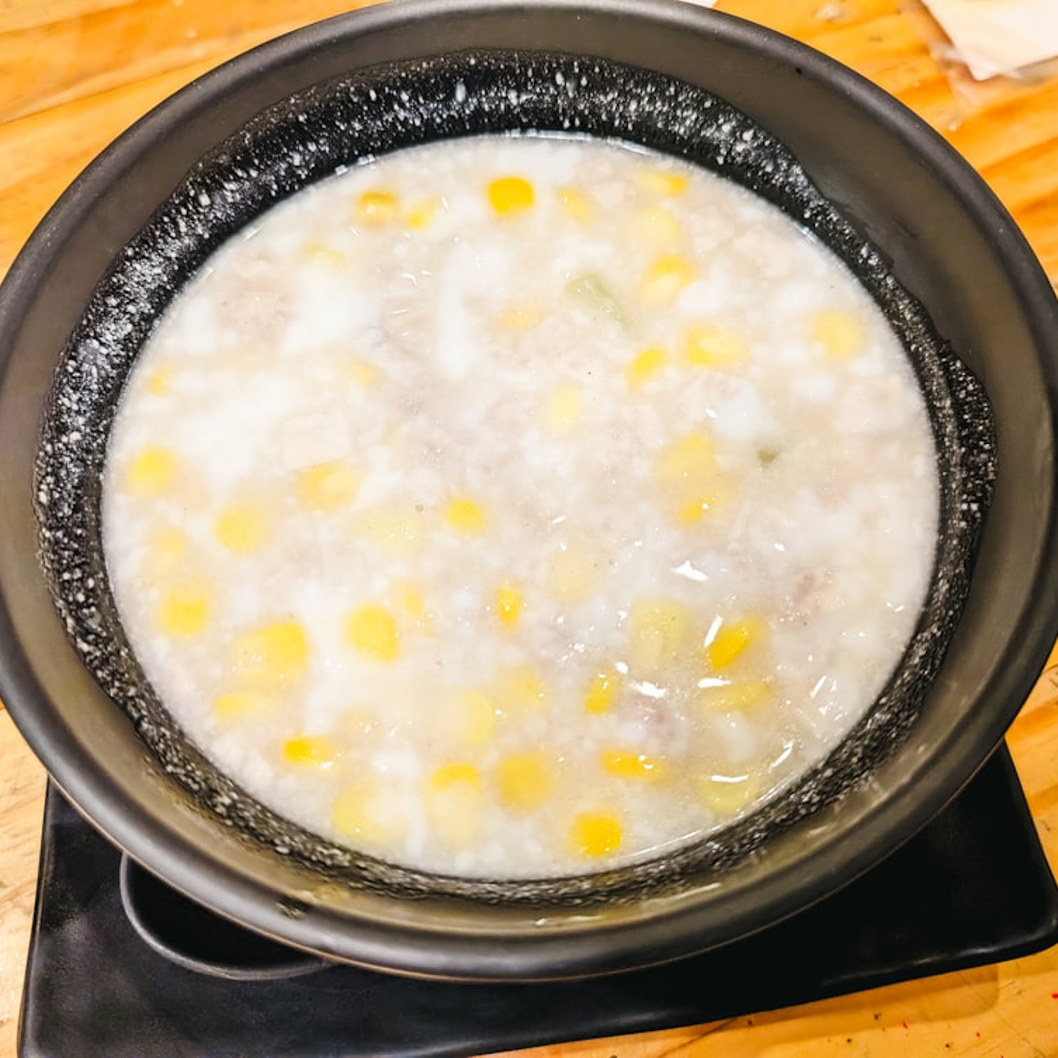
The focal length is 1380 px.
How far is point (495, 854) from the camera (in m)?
0.192
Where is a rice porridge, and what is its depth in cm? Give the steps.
Position in the image: (519, 507)
Edges: (108, 530), (935, 479)
Size in pixels = √((935 − 108)² + (530 − 479)²) = 829 px
Physical size ≈ 12.8 cm
Distance = focal length × physical size / size in pixels = 1380 × 12.8 / 829 = 21.3 cm
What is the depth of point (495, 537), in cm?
21.2
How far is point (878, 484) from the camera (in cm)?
21.4
